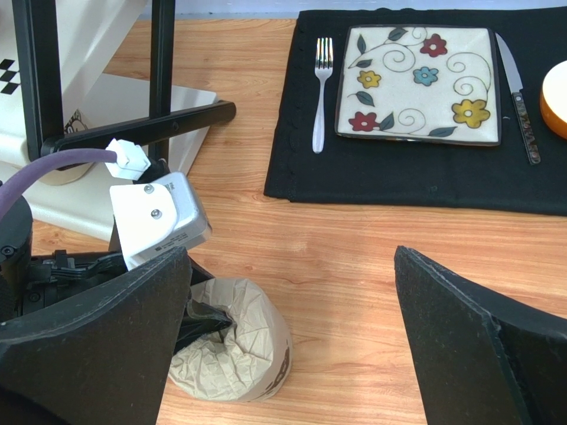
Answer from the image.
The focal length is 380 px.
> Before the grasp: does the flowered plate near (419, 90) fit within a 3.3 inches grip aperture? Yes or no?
no
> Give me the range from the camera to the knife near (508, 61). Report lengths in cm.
54 centimetres from the camera.
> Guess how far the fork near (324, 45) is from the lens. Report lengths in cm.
Roughly 59 centimetres from the viewpoint.
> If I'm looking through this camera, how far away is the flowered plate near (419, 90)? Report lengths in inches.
The depth is 21 inches.
